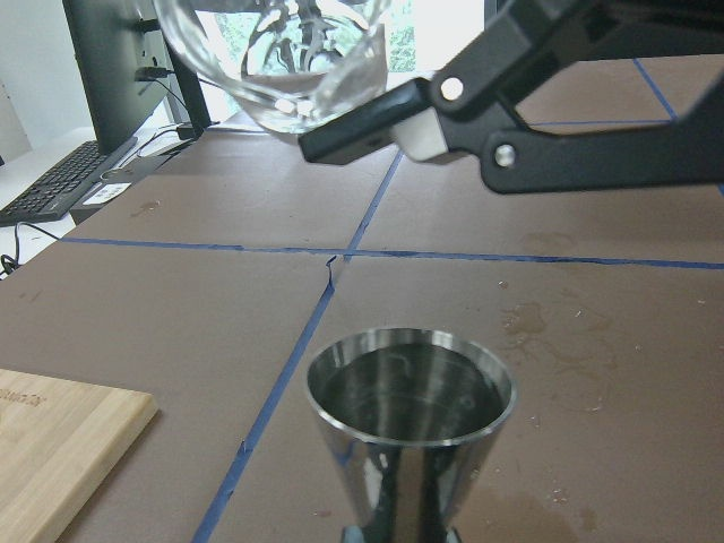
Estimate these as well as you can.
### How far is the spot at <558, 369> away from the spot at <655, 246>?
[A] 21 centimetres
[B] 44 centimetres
[A] 21 centimetres

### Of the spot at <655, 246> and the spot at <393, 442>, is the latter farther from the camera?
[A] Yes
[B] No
[B] No

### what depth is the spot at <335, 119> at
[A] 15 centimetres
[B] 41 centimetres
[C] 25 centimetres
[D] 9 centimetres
[A] 15 centimetres

